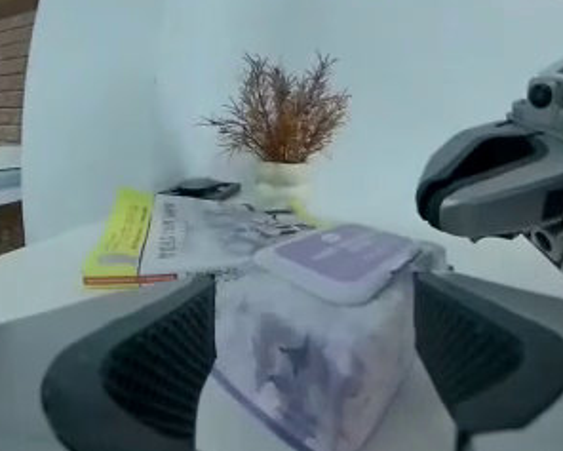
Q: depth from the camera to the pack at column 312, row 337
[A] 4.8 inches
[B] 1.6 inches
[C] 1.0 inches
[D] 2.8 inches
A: A
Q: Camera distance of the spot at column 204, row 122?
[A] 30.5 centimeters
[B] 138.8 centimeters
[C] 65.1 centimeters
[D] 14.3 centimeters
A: C
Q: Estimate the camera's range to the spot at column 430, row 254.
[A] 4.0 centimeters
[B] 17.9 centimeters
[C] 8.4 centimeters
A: B
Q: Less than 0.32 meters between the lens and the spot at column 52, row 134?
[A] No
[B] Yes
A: A
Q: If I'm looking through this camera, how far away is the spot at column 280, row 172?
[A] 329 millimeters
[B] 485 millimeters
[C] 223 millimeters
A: B
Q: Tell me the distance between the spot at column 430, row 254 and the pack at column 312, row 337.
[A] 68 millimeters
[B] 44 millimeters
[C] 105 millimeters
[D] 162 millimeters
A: C
